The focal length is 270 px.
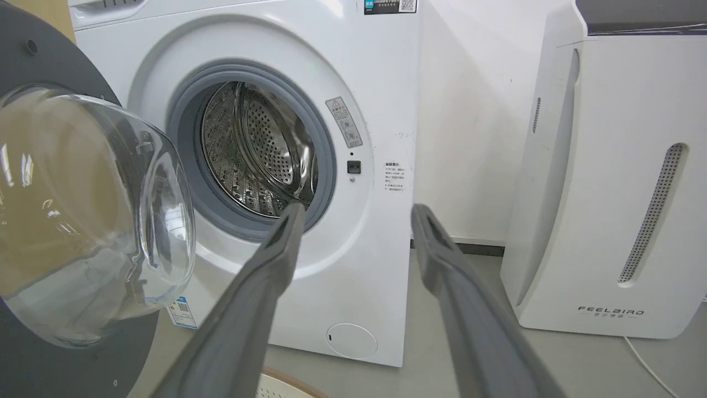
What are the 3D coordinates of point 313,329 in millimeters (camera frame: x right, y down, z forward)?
(-87, 297, 600)

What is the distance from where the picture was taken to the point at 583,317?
636mm

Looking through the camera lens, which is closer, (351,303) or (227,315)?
(227,315)

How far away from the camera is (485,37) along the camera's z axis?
74.4cm

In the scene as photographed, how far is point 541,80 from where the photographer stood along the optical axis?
0.593 meters

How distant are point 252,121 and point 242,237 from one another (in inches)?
17.87

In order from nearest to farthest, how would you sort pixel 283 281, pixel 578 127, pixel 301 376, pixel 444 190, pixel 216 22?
1. pixel 283 281
2. pixel 216 22
3. pixel 578 127
4. pixel 301 376
5. pixel 444 190

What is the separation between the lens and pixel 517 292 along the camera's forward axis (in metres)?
0.707

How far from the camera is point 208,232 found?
1.889 ft

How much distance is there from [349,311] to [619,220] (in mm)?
564

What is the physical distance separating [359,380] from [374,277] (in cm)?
27.6

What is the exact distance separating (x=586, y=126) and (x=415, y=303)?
1.965 feet

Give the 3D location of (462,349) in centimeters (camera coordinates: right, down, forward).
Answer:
(2.6, 3.7, 6.4)

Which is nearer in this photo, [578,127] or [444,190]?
[578,127]

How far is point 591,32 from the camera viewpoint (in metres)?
0.421

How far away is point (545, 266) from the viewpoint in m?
0.601

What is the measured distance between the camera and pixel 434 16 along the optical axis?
748mm

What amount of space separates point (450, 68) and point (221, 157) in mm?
673

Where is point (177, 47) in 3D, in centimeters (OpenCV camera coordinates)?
(-28.9, -24.3, 43.7)

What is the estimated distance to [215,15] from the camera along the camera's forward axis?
1.284 feet

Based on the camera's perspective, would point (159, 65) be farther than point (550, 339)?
No

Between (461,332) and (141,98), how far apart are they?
62.8cm

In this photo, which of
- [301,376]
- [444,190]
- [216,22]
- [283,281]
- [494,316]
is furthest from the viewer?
[444,190]
